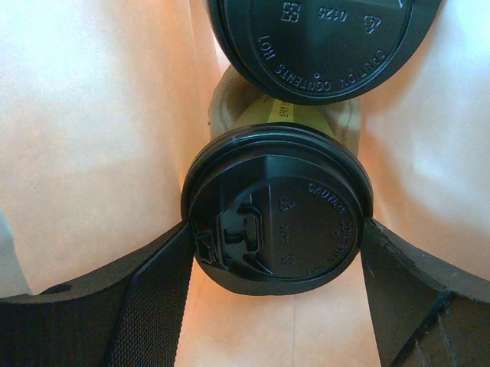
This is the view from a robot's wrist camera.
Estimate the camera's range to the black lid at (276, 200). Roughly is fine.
0.13 m
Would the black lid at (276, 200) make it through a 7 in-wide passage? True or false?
true
